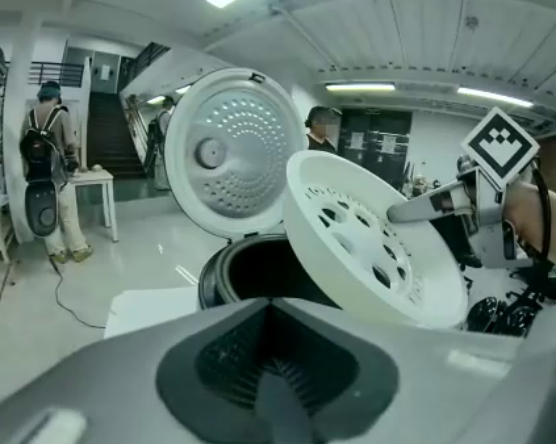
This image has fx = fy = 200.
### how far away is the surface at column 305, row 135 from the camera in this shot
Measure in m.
Somewhere near 0.36 m.

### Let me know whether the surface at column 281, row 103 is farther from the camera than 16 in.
No.

